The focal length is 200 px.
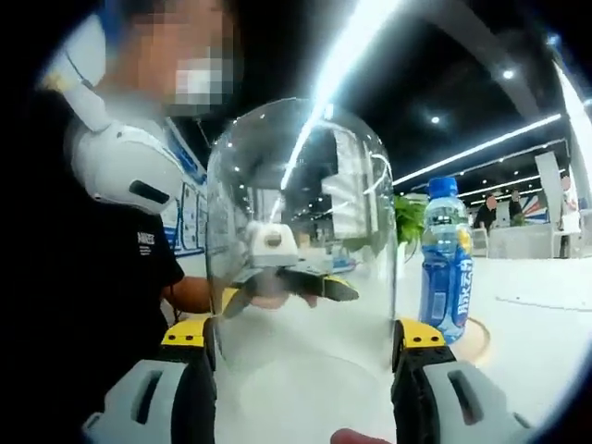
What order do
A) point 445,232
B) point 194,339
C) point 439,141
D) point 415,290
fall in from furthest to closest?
point 439,141 > point 415,290 > point 445,232 > point 194,339

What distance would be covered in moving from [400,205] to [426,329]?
55.1cm

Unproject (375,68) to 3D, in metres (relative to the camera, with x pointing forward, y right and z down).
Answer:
(1.627, 0.835, -1.888)

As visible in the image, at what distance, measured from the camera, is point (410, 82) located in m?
1.702

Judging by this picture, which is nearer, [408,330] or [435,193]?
[408,330]

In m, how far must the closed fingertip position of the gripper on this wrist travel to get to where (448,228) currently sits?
0.163

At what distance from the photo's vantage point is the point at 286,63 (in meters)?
1.640

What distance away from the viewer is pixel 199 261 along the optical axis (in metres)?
3.362

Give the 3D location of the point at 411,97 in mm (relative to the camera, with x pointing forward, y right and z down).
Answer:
(1960, 1476, -1812)

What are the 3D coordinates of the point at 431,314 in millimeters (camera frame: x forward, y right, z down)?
(181, 151, 103)

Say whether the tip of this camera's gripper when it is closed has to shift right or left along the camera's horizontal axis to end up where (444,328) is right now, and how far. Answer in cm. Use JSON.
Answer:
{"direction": "right", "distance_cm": 15.3}

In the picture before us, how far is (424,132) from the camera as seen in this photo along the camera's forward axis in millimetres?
2651

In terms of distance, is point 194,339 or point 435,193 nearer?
point 194,339

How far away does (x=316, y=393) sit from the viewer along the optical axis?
140mm

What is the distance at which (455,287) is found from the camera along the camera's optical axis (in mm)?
162

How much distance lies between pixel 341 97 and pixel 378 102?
539mm

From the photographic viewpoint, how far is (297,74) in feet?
5.974

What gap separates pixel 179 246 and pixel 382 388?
10.128 feet

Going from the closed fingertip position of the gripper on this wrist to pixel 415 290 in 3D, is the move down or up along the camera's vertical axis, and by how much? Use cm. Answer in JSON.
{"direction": "down", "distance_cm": 11.5}

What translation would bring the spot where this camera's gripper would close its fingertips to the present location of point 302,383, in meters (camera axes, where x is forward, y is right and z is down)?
(0.032, -0.013, 0.108)

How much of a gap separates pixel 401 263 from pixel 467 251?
538 millimetres

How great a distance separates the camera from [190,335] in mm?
76

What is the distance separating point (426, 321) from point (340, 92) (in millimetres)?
2769

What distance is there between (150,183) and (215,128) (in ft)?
11.475

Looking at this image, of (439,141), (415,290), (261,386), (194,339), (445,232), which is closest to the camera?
(194,339)

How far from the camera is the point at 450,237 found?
0.559ft
